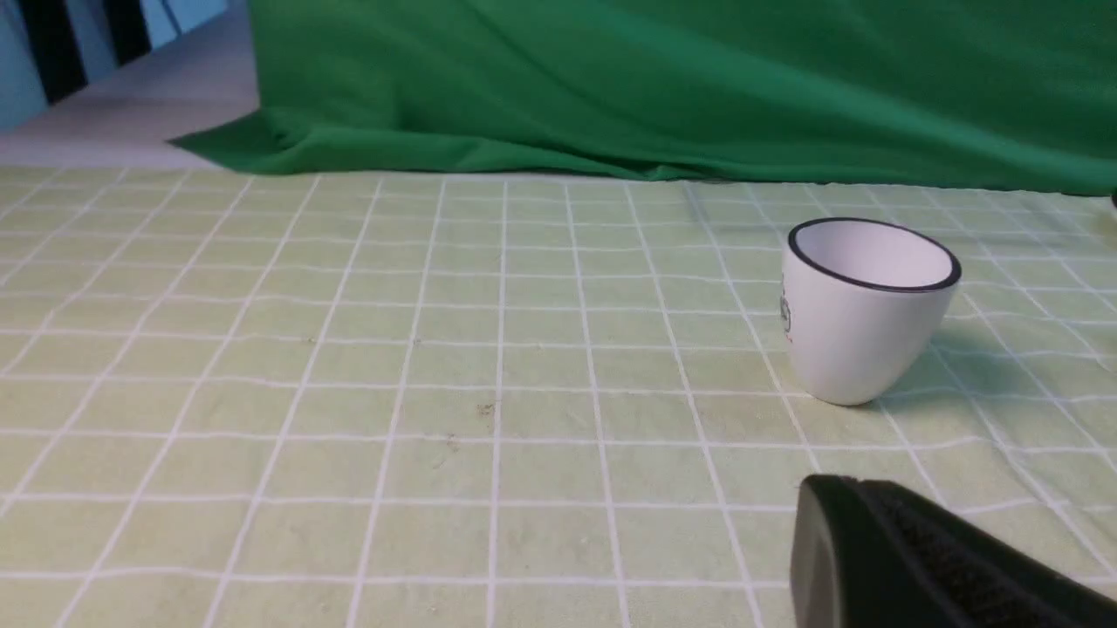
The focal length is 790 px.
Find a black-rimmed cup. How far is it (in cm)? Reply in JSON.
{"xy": [860, 322], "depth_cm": 34.9}
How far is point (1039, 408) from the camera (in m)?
0.396
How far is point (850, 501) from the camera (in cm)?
8.9
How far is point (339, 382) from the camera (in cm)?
38.6
